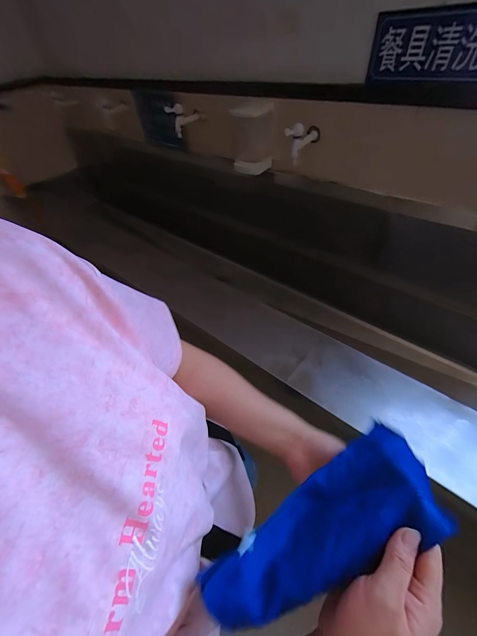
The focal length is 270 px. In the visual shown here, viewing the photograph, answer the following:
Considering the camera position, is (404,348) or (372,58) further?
(404,348)

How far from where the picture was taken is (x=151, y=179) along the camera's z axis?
1.344 meters

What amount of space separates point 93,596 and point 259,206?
110.4 cm

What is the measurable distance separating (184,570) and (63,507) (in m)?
0.142

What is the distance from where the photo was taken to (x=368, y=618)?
0.201 meters

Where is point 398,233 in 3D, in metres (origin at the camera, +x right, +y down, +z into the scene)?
(0.491, -0.258, 0.813)

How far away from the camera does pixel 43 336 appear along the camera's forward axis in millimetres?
197

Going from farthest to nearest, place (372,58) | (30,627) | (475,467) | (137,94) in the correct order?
(137,94) → (372,58) → (475,467) → (30,627)

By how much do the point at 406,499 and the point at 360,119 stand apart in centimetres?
82.2

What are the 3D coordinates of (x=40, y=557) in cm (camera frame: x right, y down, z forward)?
(-11.8, 14.3, 15.8)

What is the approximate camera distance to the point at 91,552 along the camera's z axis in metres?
0.173

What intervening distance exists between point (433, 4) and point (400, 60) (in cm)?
9.2

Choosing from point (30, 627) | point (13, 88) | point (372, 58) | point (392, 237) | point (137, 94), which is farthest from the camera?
point (13, 88)

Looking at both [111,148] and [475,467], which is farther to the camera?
[111,148]

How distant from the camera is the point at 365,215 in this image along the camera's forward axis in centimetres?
83.5

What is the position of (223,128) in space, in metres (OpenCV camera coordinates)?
(-0.054, -0.663, 0.930)

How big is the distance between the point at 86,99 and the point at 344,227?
129.1 centimetres

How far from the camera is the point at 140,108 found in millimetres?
1111

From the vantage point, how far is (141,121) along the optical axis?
1.146m

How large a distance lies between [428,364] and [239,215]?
0.914 metres

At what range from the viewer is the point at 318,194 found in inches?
33.59

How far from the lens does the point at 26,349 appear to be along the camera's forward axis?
0.186 meters

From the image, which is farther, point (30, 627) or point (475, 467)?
point (475, 467)
